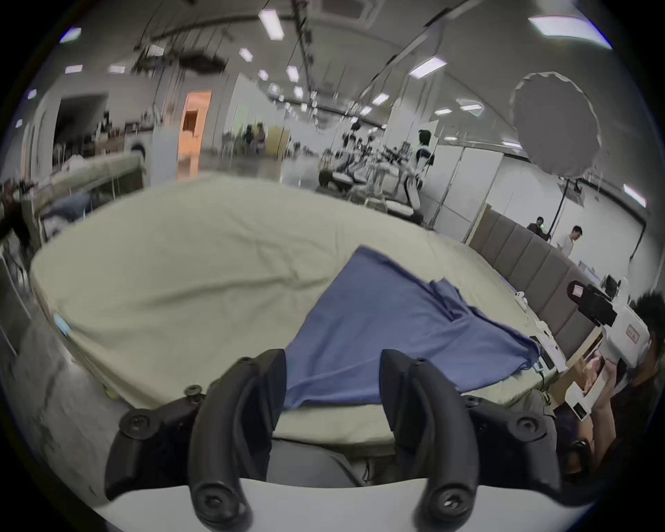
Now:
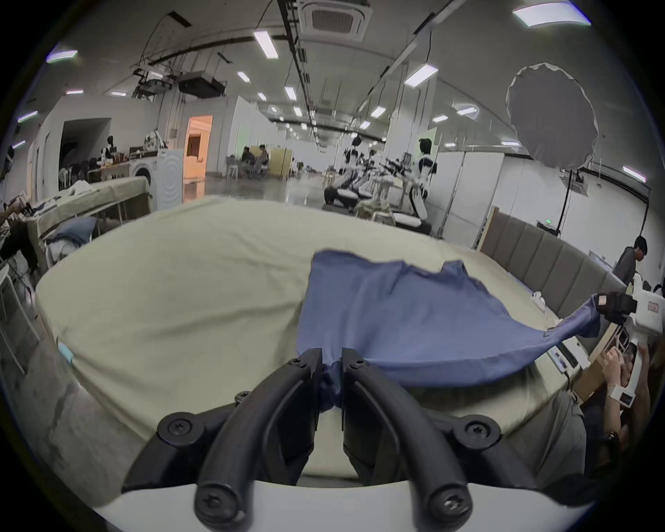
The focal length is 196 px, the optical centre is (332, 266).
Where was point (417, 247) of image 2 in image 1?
[408, 237]
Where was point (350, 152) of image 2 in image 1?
[348, 137]
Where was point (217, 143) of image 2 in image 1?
[214, 119]
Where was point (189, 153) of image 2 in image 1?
[185, 128]
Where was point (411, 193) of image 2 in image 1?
[406, 182]
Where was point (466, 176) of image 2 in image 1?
[463, 171]
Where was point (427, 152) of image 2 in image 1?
[426, 143]
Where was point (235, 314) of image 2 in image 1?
[226, 286]
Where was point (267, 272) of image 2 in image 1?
[258, 248]
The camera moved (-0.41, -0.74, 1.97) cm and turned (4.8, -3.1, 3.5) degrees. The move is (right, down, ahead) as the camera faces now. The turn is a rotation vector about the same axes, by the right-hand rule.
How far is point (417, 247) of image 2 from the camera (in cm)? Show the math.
In image 1: (408, 237)
Lens distortion: small
Without the rotation = (408, 237) rotated by (-4.8, 3.1, -3.5) degrees = (418, 248)
Parallax in x = 418 - 417 = 1 px, too small to triangulate
Depth: about 86.6 cm
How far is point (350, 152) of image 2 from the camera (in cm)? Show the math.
In image 1: (348, 137)
Lens distortion: too large to triangulate
Depth: about 345.5 cm
